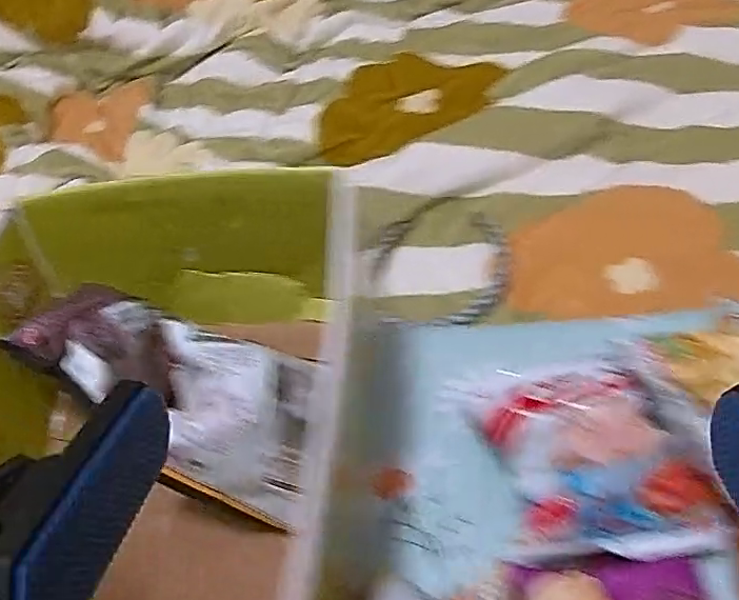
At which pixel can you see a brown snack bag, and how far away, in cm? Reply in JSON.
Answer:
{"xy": [87, 332], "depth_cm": 34.8}

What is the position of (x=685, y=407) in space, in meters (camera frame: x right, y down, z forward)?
(0.150, 0.056, 0.283)

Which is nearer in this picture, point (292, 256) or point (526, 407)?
point (526, 407)

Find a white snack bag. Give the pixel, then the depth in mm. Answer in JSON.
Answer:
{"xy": [245, 416], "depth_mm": 321}

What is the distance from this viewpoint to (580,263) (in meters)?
0.622

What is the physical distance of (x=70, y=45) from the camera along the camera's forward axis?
1.001 meters

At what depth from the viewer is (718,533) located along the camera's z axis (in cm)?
27.1

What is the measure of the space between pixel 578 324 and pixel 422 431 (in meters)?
0.120

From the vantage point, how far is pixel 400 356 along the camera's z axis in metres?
0.409

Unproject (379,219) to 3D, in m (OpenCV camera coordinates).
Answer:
(0.011, -0.088, 0.705)

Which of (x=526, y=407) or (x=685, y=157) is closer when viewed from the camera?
(x=526, y=407)

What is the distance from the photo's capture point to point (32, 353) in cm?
36.0

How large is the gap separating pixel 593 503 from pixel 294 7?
92.8 centimetres

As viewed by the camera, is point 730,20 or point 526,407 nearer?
point 526,407

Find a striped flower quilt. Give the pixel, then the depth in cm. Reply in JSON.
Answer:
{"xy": [487, 79], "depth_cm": 80.4}

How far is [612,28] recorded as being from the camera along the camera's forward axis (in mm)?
809

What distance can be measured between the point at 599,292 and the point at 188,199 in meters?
0.401

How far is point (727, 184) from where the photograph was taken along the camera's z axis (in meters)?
0.633

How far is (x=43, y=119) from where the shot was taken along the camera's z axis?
0.972 metres

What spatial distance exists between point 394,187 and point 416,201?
0.096 ft
